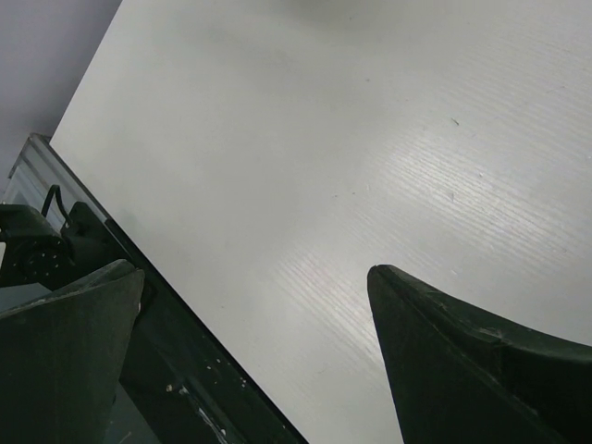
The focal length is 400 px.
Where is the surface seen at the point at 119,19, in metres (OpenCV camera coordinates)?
(-0.257, -0.295, 0.556)

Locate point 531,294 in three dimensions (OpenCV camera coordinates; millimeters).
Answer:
(171, 53, 306)

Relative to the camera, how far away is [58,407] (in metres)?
0.084

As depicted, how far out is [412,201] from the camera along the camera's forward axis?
35.1 cm

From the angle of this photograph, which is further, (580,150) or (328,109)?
(328,109)

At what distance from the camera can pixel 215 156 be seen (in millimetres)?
450

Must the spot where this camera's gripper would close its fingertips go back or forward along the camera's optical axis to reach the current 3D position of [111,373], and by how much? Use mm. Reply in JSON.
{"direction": "back", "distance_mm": 32}

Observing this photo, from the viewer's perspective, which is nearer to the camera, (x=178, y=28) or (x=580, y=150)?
(x=580, y=150)

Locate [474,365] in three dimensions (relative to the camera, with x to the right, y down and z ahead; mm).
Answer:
(35, 29, 83)

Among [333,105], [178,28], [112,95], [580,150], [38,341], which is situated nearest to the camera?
[38,341]

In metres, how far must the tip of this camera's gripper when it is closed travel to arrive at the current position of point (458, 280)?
0.232

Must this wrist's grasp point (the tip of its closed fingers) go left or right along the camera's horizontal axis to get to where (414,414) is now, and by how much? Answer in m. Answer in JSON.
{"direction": "right", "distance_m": 0.048}

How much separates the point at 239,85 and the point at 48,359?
1.350 feet

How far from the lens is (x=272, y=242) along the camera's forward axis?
0.405 meters

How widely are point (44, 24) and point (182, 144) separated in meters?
0.312

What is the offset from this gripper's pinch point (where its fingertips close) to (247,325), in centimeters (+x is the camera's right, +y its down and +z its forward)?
(-3.4, 8.8, 25.7)

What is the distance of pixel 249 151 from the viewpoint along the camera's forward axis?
43.1 cm

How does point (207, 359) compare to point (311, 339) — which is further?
point (207, 359)

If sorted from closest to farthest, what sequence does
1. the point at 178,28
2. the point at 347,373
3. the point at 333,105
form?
the point at 347,373 → the point at 333,105 → the point at 178,28

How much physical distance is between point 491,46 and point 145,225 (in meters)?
0.405

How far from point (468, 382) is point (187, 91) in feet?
1.551

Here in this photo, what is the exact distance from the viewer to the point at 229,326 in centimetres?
41.4

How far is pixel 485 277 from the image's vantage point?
0.320 m

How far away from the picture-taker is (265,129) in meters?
0.424

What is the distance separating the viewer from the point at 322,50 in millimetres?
406

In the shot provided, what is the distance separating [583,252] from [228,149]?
32.9cm

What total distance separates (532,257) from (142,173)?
42.6 centimetres
